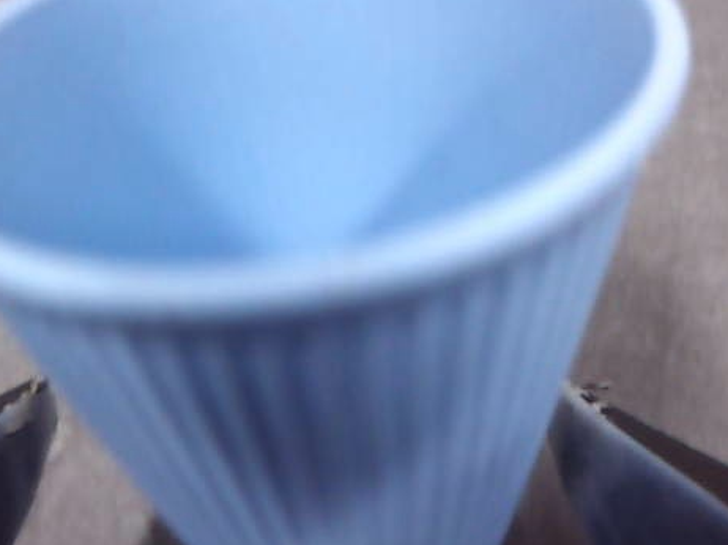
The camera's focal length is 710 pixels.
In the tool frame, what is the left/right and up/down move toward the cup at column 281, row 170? Shift 4 mm left and 40 mm up.
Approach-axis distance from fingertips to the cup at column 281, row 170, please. 14 mm more.
